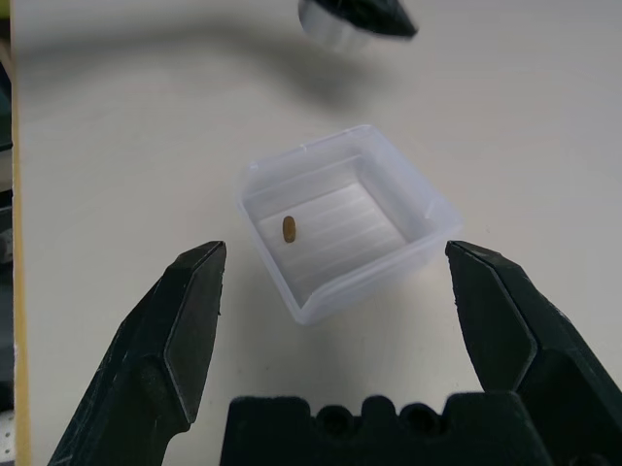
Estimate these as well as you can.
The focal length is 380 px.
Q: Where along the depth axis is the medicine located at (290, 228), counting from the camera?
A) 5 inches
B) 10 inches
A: B) 10 inches
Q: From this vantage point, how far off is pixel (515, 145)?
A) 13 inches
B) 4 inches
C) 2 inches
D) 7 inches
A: A) 13 inches
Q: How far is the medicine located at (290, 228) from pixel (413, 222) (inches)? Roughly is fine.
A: 4 inches.
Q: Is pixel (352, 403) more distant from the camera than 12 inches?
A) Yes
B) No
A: B) No
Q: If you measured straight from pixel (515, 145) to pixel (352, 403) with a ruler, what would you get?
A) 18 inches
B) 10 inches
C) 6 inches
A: B) 10 inches
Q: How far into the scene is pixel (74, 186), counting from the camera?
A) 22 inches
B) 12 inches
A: B) 12 inches
